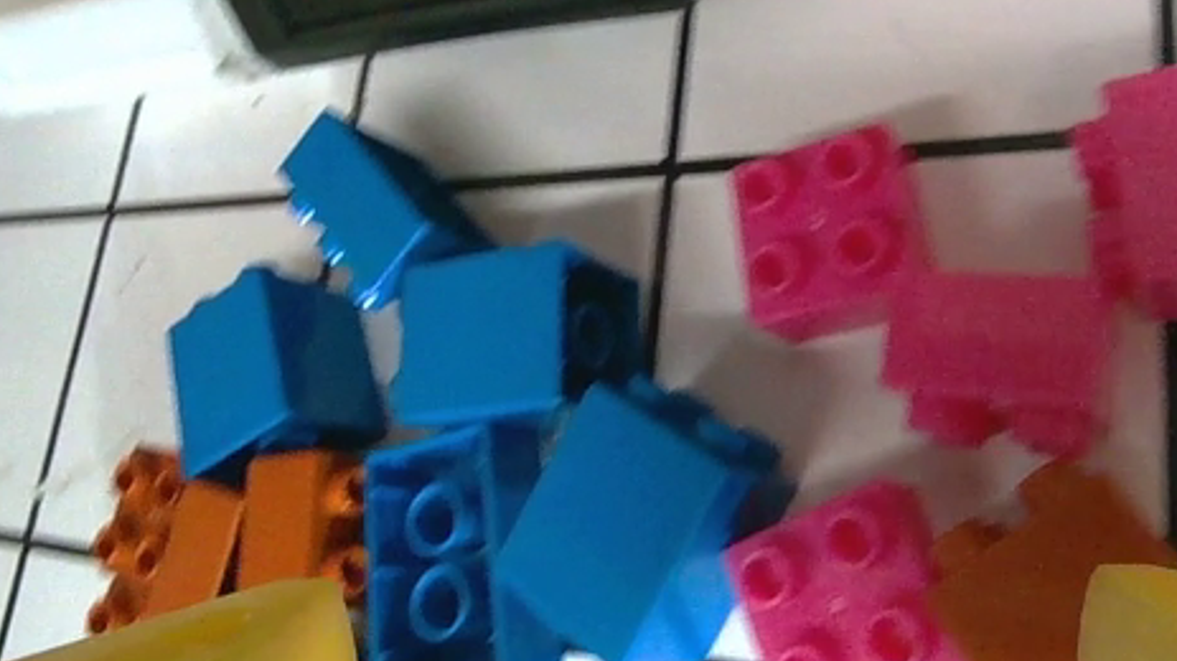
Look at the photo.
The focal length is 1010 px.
Would the blue lego @ 268,354 be in the half of this photo touching the neighbouring image if the neighbour went on the right? Format: JSON Answer: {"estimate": "no"}
Between the blue lego @ 268,354 and the orange brick @ 1007,596, which would max() with key set to pixel x return, the orange brick @ 1007,596 or the blue lego @ 268,354? Format: JSON Answer: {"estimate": "the orange brick"}
Scanning the image like a line of English text, which would you come to first, the orange brick @ 1007,596 or the blue brick @ 512,329? Format: JSON Answer: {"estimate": "the blue brick"}
